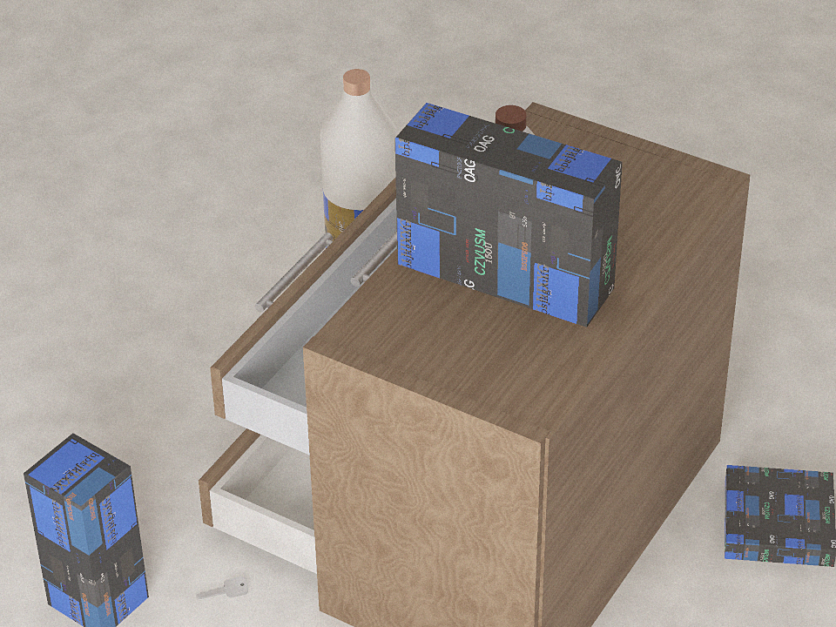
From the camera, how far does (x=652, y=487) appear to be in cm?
225.7

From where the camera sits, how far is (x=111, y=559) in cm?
218.1

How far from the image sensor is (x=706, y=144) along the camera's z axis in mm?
2843

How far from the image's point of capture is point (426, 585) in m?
2.128

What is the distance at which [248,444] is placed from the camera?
232.6cm

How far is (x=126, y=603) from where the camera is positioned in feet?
7.342

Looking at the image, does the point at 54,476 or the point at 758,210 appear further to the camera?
the point at 758,210

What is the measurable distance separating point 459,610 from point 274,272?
2.204 feet

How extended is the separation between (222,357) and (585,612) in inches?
17.63

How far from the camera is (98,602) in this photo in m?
2.193

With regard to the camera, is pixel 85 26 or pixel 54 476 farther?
pixel 85 26

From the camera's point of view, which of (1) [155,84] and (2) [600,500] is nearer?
(2) [600,500]

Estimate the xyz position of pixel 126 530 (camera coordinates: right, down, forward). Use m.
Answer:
(-0.292, 0.218, 2.182)

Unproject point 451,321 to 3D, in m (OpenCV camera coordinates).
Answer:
(0.031, 0.008, 2.034)

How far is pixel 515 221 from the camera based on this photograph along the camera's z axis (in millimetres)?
1986

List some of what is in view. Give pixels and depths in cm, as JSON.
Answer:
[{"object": "box", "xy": [507, 212], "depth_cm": 198.5}]

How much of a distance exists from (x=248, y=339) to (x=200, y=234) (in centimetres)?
56.0

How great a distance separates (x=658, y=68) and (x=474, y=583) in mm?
1105
